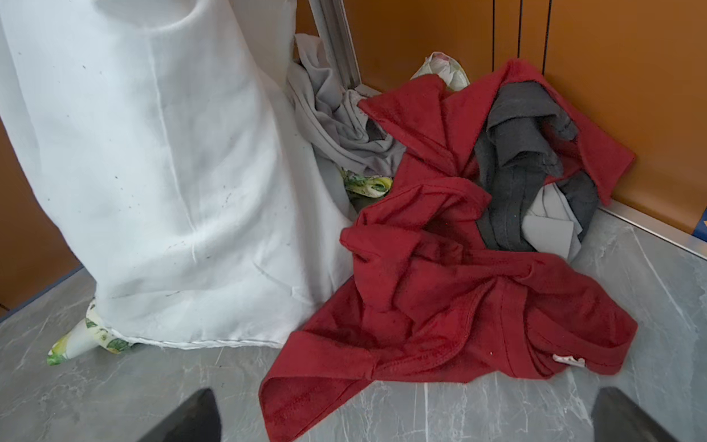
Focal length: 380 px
Q1. Looking at this photo, would you say the spot at 458,114 is nearer to the camera than the hanging white cloth @ 137,123? Yes or no?
A1. no

Q2. Which one's further back, the spot at 211,236 or the spot at 336,311?
A2. the spot at 336,311

Q3. I'm trying to tell which is farther from the camera, the spot at 313,193 or the spot at 371,53.
A3. the spot at 371,53

Q4. For my depth test, please say which of the spot at 451,374 and the spot at 543,179 is the farther object.
A4. the spot at 543,179

Q5. Measure the spot at 313,193 to the spot at 371,53, straight line. Answer in centimeters. No need to be exact.
A5. approx. 44 centimeters

Q6. How far is the hanging white cloth @ 137,123 to the spot at 458,114? Answer in centimeters. No need to be exact.
A6. approx. 29 centimeters

